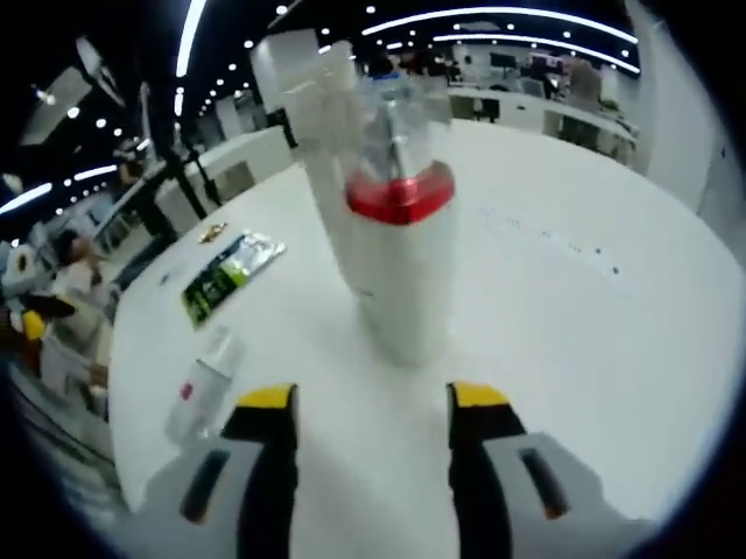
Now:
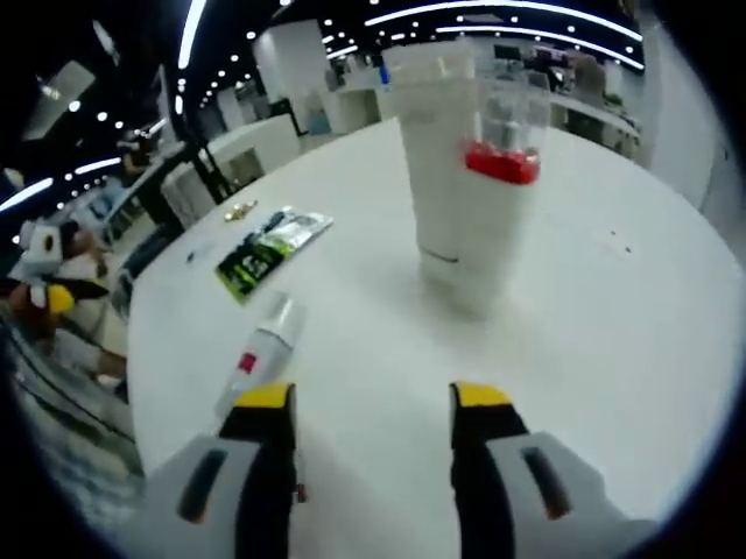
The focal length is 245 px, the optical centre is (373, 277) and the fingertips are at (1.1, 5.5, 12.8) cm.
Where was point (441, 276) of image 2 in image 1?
[371, 310]
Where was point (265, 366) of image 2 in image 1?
[199, 395]
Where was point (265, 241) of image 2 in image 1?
[223, 268]
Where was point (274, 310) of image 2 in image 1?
[214, 344]
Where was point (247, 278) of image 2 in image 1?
[204, 306]
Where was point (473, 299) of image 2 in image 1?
[397, 341]
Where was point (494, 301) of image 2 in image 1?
[426, 339]
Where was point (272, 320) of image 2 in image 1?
[211, 354]
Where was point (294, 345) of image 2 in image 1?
[232, 374]
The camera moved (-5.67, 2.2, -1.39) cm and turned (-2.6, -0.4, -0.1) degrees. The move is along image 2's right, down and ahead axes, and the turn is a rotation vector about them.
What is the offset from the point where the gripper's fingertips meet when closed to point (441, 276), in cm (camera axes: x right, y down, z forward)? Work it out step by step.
Match in image 1: (371, 310)
Lens distortion: small
With the camera's turn undone = (371, 310) rotated by (2.6, 0.4, 0.1) degrees = (373, 299)
Disparity in x = 373 - 441 = -68 px
Pixels from centre = 373 - 373 = 0 px
Depth = (focal length × move right - pixels from centre × move ahead) / disparity = (245 × (-5.67) - 0 × (-1.39)) / (-68) = (-1389.15 - 0) / (-68) = -1389.15 / (-68) = 20.4 cm
Right of the camera = (x - centre x) × depth / focal length = (441 - 373) × 20.4 / 245 = 5.7 cm
Down from the camera = (y - centre y) × depth / focal length = (276 - 277) × 20.4 / 245 = -0.1 cm
From the fingertips = (right, down, depth) - fingertips = (5.7, -0.1, 20.4) - (1.1, 5.5, 12.8) = (4.6, -5.6, 7.6) cm
Between the fingers? no
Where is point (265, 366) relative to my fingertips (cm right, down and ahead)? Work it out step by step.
Match in image 1: (199, 395)
Lens distortion: too large to triangulate
Depth by eye ≈ 16.2 cm
Right of the camera ≈ -8.1 cm
Down from the camera ≈ 6.6 cm
From the fingertips = (right, down, depth) - fingertips = (-8.1, 6.6, 16.2) - (1.1, 5.5, 12.8) = (-9.2, 1.1, 3.4) cm
Between the fingers? no
